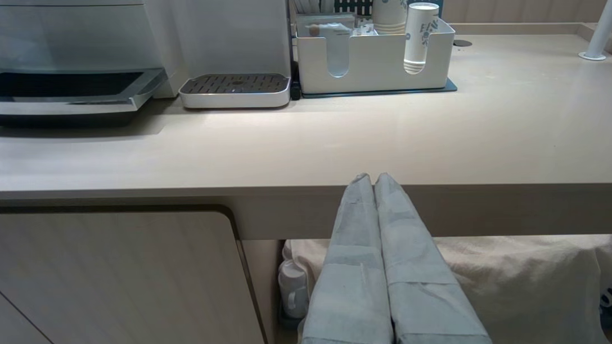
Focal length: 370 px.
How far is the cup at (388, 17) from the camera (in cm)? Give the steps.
True span: about 6.3 cm
Edge pixels: (372, 17), (406, 17)
Span in pixels = 406 - 372 = 34 px
Distance from the camera = focal length * true span / span in pixels = 370 * 6.3 / 34 = 68.6 cm
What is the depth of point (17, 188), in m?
0.48
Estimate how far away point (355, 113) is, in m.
0.63
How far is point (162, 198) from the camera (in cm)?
49.0
